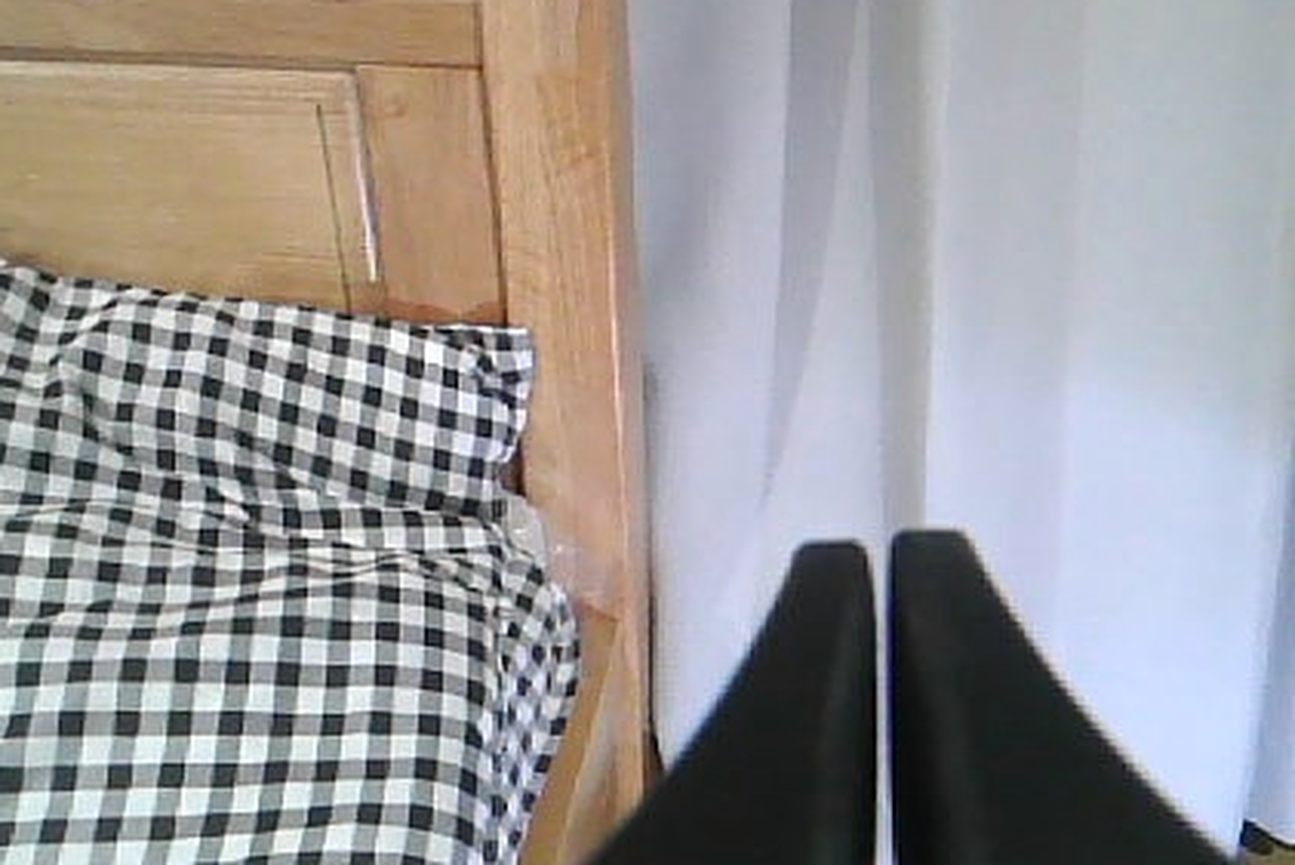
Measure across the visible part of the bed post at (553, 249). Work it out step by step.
Real span ≈ 6.7 cm
Opposite edges: (503, 252), (632, 246)
Span in the image = √((632 - 503)² + (252 - 246)²) = 129 px
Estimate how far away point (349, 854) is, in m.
0.606
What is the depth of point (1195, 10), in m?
0.846
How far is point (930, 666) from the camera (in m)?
0.095
